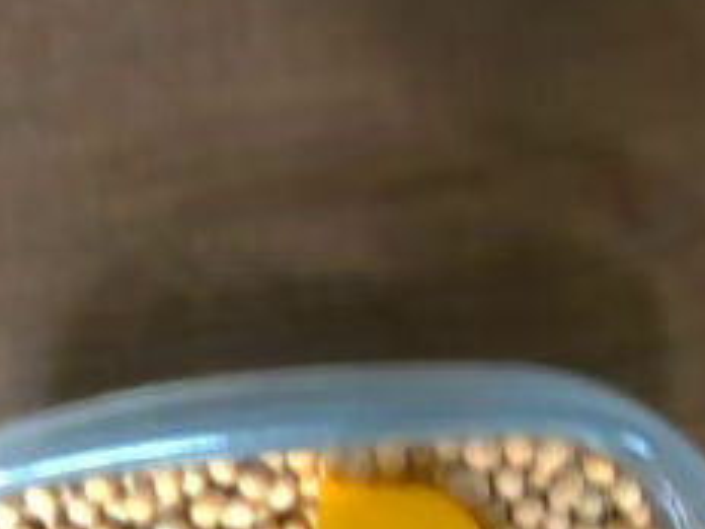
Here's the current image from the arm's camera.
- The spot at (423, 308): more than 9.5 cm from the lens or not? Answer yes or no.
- yes
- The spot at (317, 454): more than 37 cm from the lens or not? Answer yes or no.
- no
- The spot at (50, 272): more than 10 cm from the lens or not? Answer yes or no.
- yes
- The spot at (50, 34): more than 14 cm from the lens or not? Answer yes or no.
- yes
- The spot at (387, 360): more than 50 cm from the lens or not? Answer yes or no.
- no
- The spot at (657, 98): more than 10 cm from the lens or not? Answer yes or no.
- yes
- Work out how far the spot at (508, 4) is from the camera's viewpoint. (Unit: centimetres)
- 23.6 cm
